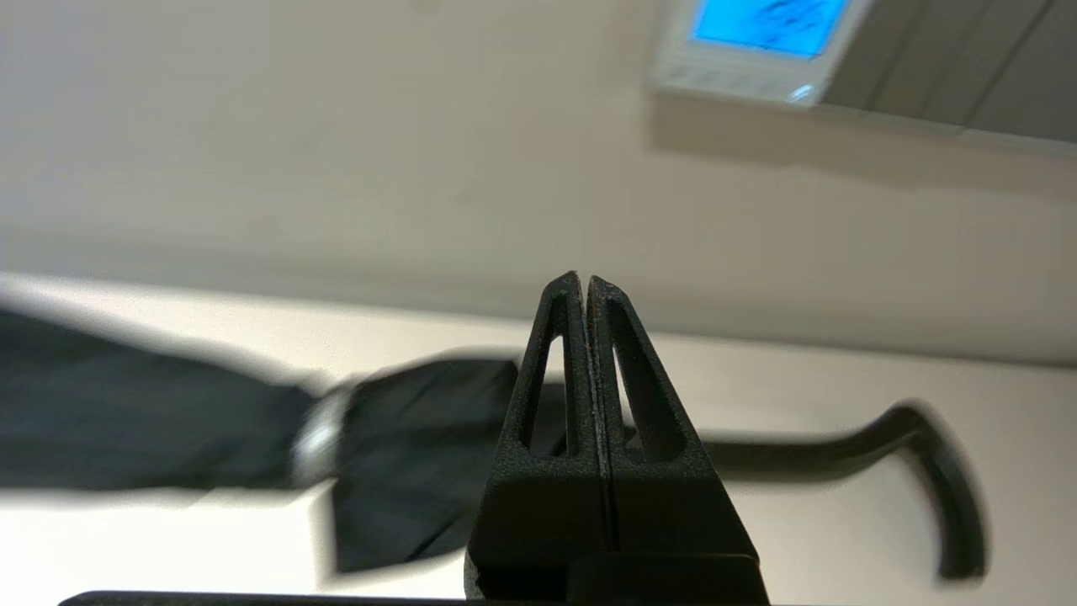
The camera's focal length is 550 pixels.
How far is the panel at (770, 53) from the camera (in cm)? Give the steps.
Real span ≈ 9.4 cm
Edge pixels: (655, 53), (843, 53)
Span in pixels = 843 − 655 = 188 px
Distance from the camera = focal length × real span / span in pixels = 550 × 9.4 / 188 = 27.5 cm
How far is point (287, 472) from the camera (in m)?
0.274
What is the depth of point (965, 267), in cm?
40.0
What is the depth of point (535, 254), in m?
0.387
